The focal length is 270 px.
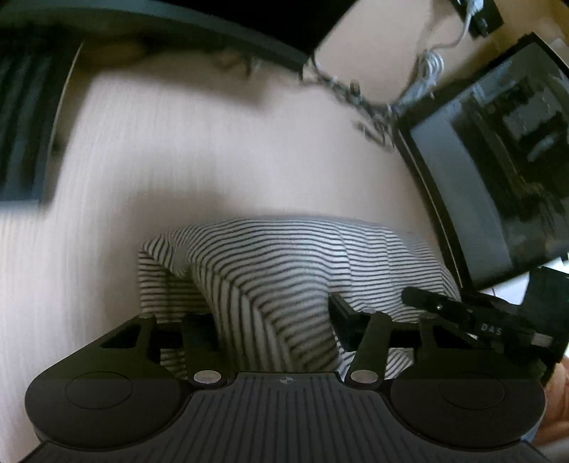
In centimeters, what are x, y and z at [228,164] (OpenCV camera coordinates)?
(-5.5, -6.4, 23.1)

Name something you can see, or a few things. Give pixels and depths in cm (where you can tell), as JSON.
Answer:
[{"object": "pale worktop", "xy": [178, 150], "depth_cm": 20.7}, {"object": "striped garment", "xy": [285, 271]}]

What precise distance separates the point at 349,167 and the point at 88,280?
0.326 m

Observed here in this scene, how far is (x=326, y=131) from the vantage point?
36.1 cm

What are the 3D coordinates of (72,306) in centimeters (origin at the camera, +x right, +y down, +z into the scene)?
(-12.8, 4.2, 11.5)

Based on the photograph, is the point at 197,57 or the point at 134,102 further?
the point at 197,57

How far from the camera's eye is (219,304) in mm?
108

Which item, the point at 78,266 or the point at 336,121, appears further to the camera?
the point at 336,121

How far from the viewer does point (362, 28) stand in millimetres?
325

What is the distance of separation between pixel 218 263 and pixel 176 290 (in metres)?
0.042

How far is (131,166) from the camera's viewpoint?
17.6cm

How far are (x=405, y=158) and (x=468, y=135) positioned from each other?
145mm

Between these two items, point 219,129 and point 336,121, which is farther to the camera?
point 336,121

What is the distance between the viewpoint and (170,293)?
14.0 centimetres

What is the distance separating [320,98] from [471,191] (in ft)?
1.009

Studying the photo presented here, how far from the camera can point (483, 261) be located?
363 mm

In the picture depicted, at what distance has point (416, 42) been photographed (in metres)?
0.355

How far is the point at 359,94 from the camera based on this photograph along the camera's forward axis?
451 mm
